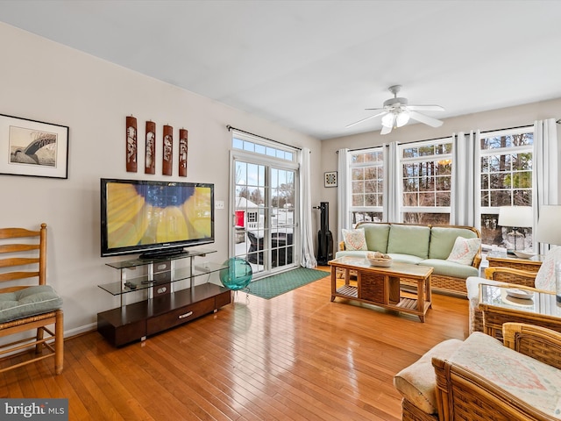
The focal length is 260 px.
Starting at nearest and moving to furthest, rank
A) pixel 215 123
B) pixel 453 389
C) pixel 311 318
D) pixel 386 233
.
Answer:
pixel 453 389
pixel 311 318
pixel 215 123
pixel 386 233

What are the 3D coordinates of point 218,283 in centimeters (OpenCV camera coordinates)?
(-90, 106, 380)

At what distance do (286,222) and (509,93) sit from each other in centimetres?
380

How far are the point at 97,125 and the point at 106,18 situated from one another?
98 cm

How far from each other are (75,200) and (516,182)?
5.75 m

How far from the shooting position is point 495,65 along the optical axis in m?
2.75

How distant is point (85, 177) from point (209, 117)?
1.73m

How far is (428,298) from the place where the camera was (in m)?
3.19

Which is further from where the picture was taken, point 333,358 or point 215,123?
point 215,123

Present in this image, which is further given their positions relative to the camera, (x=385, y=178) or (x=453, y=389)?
(x=385, y=178)

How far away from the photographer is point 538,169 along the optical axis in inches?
143

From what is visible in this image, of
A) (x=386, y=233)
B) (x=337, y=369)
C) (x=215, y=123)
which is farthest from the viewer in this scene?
(x=386, y=233)

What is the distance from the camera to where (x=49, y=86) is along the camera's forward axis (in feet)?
7.74

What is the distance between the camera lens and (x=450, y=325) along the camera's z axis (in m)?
2.72

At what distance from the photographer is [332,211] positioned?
580 centimetres

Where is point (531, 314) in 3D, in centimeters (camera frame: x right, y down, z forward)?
(149, 62, 156)

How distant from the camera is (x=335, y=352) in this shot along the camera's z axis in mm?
2221

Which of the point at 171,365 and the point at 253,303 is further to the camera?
the point at 253,303

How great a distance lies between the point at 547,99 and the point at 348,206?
3300mm

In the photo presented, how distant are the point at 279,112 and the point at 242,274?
2573mm

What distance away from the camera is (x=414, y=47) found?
2449mm

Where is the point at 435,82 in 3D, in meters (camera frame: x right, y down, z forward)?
(1.83, -1.52, 3.11)

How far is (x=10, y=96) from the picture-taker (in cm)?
218
